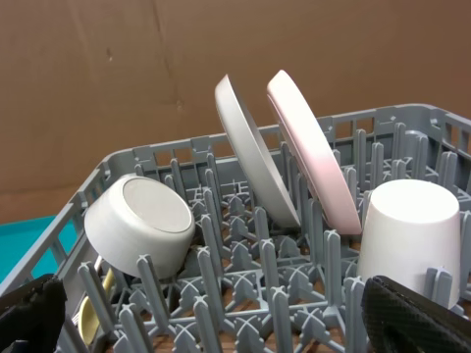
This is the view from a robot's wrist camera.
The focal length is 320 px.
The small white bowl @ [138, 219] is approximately 10.7 cm in width.
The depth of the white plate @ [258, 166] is 27.4 cm.
